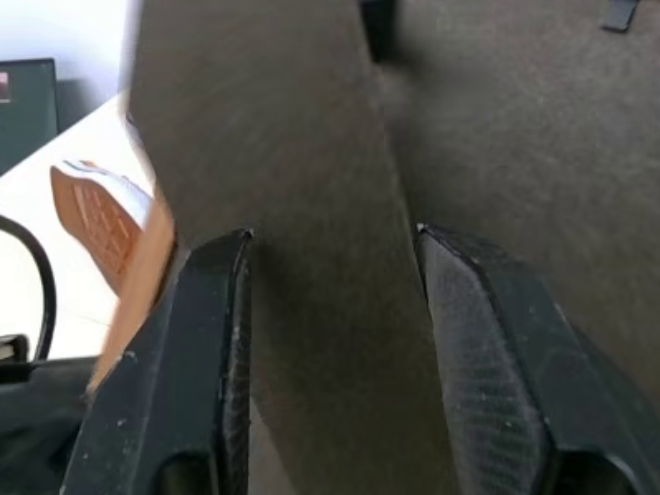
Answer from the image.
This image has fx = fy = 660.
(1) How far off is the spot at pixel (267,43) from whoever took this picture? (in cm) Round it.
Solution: I'd estimate 10 cm.
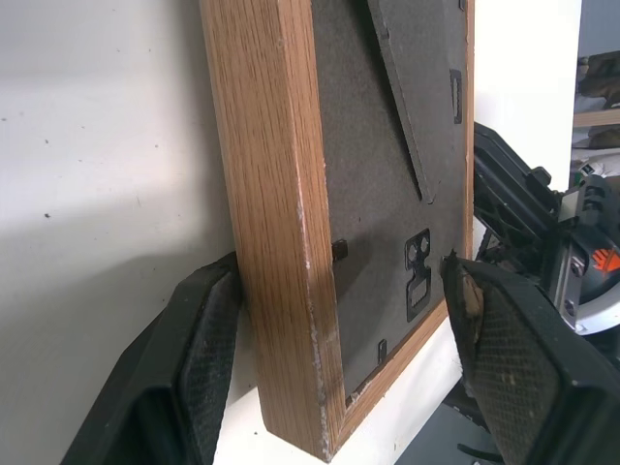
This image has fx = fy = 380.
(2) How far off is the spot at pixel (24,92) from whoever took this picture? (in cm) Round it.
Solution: I'd estimate 7 cm.
